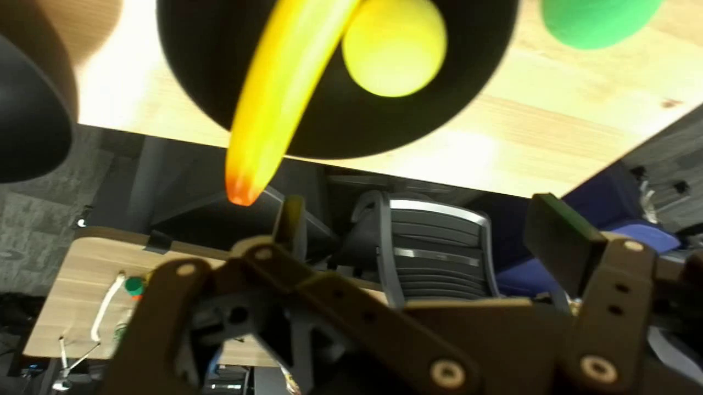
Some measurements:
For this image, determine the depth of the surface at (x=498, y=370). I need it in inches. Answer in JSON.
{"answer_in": 3}
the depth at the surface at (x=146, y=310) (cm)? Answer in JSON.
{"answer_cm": 9}
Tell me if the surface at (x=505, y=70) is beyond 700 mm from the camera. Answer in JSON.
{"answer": false}
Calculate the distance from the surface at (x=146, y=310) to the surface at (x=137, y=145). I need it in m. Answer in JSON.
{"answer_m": 1.42}
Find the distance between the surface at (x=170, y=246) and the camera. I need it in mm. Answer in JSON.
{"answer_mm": 876}
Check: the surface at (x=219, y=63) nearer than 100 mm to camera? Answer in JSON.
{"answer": false}
